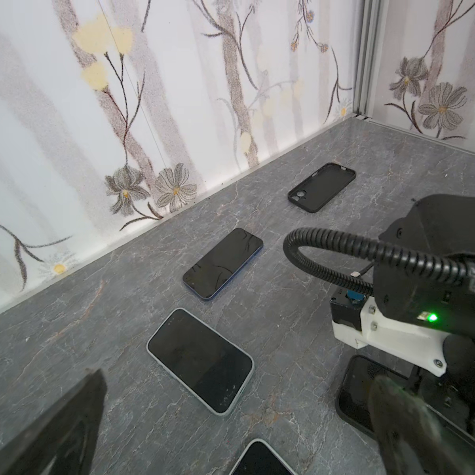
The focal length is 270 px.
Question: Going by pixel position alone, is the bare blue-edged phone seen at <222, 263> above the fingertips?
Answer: yes

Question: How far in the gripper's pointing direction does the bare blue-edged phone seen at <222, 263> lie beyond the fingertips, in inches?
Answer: 13.0 in

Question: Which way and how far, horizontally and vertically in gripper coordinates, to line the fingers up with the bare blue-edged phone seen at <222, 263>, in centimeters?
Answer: 2.0 cm to the left / 16.2 cm down

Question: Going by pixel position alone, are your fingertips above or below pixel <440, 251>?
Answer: below

